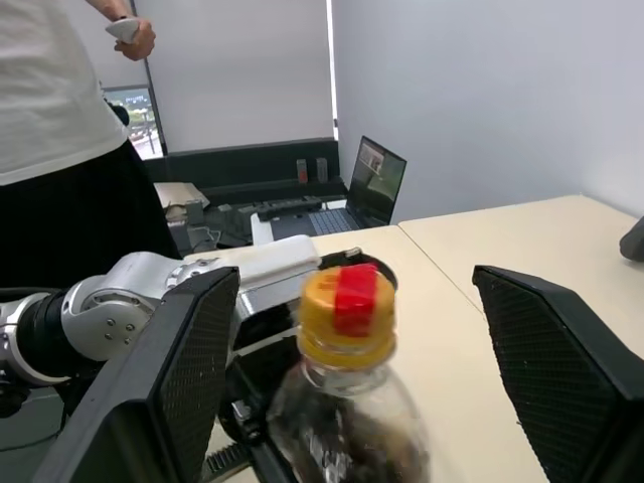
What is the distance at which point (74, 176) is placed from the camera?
765 mm

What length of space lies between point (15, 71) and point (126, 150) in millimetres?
227

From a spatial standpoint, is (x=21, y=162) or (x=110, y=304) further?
(x=21, y=162)

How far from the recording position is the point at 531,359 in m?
0.078

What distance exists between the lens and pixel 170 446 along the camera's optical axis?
0.063m

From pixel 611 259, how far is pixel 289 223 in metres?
0.676

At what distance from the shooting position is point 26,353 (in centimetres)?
24.9

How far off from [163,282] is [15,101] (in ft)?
2.184

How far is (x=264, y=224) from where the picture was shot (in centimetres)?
102.1

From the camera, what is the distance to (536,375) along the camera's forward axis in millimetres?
76

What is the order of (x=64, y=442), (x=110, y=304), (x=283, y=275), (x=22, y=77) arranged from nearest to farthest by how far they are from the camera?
(x=64, y=442) → (x=283, y=275) → (x=110, y=304) → (x=22, y=77)

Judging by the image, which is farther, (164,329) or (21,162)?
(21,162)

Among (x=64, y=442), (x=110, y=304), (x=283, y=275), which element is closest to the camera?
(x=64, y=442)

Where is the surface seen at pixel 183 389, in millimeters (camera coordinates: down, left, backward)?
(25, 23, -66)

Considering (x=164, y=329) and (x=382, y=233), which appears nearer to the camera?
(x=164, y=329)

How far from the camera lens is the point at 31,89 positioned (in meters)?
0.683

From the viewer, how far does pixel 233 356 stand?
164 millimetres

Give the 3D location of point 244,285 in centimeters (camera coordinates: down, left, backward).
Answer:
(1.7, 3.0, -15.9)

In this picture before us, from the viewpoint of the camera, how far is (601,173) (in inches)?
27.47

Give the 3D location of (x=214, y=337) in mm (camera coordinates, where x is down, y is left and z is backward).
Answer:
(19, 22, -82)

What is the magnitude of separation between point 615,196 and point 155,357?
0.831m

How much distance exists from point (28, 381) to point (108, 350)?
0.069m
